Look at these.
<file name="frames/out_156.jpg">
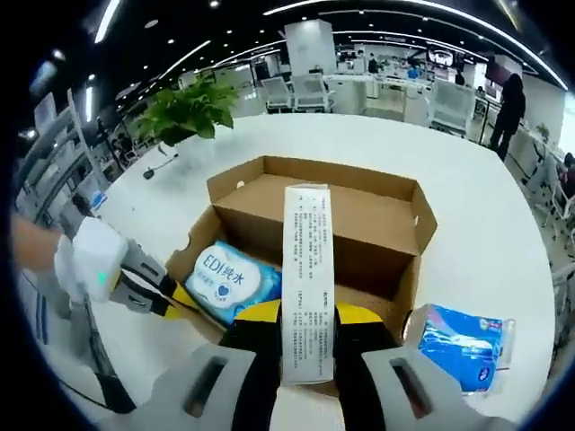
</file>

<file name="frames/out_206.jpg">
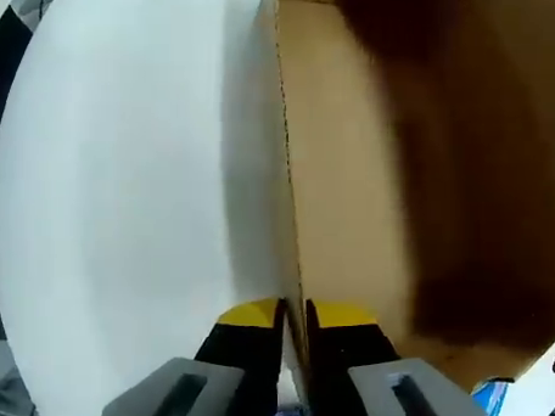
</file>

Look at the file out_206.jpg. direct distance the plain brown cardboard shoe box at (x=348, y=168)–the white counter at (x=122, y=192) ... 144 millimeters
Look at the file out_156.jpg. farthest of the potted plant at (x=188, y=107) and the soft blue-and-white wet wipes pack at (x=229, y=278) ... the potted plant
